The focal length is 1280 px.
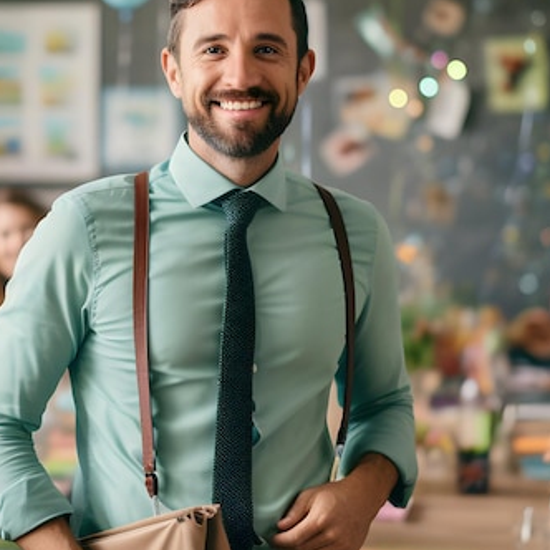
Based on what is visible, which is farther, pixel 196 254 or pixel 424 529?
pixel 424 529

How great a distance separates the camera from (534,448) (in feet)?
10.7

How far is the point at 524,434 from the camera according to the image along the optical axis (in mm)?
3468

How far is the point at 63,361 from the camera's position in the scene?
147 centimetres

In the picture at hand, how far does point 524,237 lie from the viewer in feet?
16.4

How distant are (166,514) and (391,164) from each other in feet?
12.3

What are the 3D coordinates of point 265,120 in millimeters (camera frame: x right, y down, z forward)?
(-11, -179, 1481)

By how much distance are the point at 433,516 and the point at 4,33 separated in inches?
119

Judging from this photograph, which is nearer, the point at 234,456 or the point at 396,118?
the point at 234,456

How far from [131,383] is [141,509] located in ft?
0.48

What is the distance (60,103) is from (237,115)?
3.66 meters

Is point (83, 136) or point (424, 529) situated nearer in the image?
point (424, 529)

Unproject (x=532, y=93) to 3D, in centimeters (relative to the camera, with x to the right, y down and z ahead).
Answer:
(101, -71, 499)

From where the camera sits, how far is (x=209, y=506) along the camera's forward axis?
1.42 meters

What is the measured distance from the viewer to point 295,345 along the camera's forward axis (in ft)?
5.03

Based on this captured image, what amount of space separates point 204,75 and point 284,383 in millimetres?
375

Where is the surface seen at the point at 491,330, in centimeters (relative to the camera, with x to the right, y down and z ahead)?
(84, 21, 499)

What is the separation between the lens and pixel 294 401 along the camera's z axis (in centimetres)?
153

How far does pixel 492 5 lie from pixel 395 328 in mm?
3558

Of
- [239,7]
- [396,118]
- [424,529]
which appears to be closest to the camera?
[239,7]

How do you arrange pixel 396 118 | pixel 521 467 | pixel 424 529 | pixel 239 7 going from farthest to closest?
pixel 396 118 → pixel 521 467 → pixel 424 529 → pixel 239 7

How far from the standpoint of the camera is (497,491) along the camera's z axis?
2.92m

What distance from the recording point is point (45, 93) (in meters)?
5.01
